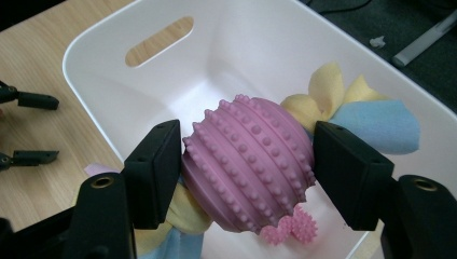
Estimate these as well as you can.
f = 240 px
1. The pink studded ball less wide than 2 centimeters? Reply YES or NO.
NO
